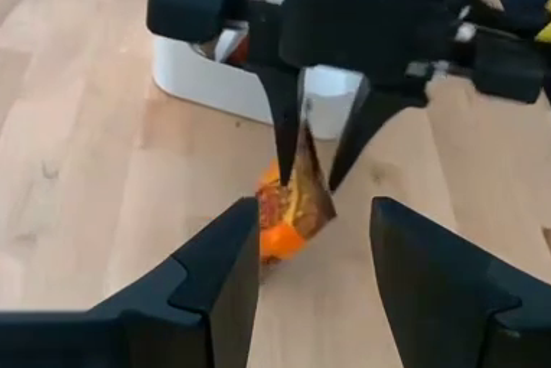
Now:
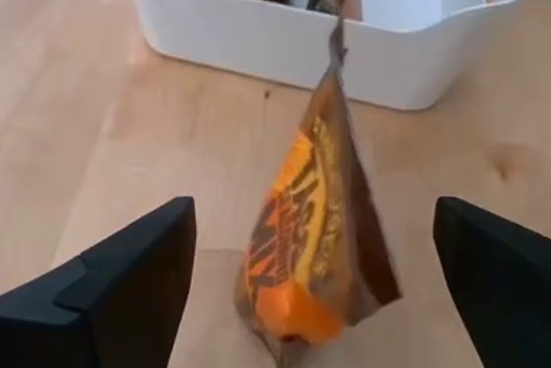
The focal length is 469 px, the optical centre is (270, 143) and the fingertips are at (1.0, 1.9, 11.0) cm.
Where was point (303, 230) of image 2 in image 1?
[285, 201]
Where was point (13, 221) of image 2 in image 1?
[87, 201]
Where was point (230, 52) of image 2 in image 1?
[217, 97]
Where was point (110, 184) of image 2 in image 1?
[145, 178]
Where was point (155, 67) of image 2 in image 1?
[163, 101]
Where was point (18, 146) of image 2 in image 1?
[80, 153]
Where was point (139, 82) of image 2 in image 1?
[154, 112]
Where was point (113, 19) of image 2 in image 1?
[129, 65]
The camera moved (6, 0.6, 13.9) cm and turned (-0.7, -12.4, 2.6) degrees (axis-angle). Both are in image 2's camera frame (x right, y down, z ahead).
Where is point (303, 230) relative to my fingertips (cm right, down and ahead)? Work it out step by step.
In image 1: (285, 201)
Lens distortion: small
Corrected for the turn = (285, 201) rotated by (0.7, 12.4, -2.6) degrees = (391, 194)
Parallax in x = 391 - 303 = 88 px
Pixels from centre = 391 - 270 = 121 px
Depth = (focal length × move right - pixels from centre × move ahead) / parallax = (469 × 6 - 121 × 13.9) / 88 = (2814 - 1681.9) / 88 = 1132.1 / 88 = 12.9 cm
Right of the camera = (x - centre x) × depth / focal length = (303 - 270) × 12.9 / 469 = 0.9 cm
Down from the camera = (y - centre y) × depth / focal length = (230 - 143) × 12.9 / 469 = 2.4 cm
Offset = (right, down, depth) - fingertips = (0.9, 2.4, 12.9) - (1.0, 1.9, 11.0) = (-0.1, 0.5, 1.9) cm
Between the fingers? no
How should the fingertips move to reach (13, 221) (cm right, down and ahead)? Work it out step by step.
In image 1: (87, 201)
Lens distortion: small
Corrected for the turn = (87, 201) rotated by (0.7, 12.4, -2.6) degrees = (199, 198)
Parallax in x = 199 - 13 = 186 px
Pixels from centre = 199 - 270 = -71 px
Depth = (focal length × move right - pixels from centre × move ahead) / parallax = (469 × 6 - (-71) × 13.9) / 186 = (2814 - (-986.9)) / 186 = 3800.9 / 186 = 20.4 cm
Right of the camera = (x - centre x) × depth / focal length = (13 - 270) × 20.4 / 469 = -11.2 cm
Down from the camera = (y - centre y) × depth / focal length = (221 - 143) × 20.4 / 469 = 3.4 cm
Offset = (right, down, depth) - fingertips = (-11.2, 3.4, 20.4) - (1.0, 1.9, 11.0) = (-12.2, 1.5, 9.4) cm
Between the fingers? no
